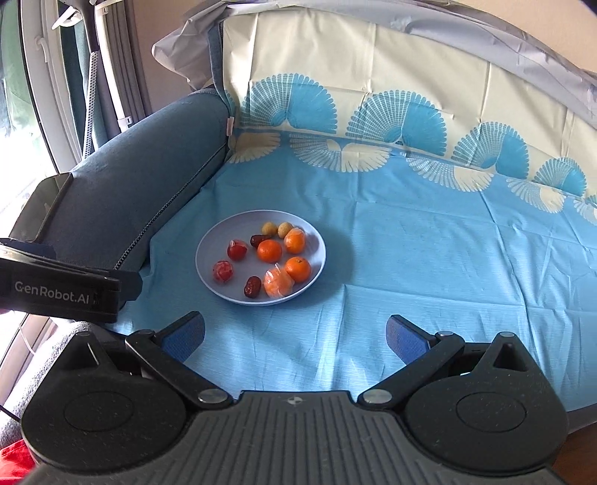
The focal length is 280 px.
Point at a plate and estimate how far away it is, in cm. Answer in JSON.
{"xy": [241, 226], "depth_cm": 47.2}
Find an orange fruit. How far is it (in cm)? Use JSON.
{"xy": [297, 266], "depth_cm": 39.0}
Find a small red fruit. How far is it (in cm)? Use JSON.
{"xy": [222, 271], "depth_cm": 38.6}
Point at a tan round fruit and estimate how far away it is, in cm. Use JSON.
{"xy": [284, 228], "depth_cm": 46.1}
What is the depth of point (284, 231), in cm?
46.0
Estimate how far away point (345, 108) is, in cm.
64.4
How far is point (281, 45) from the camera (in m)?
0.58
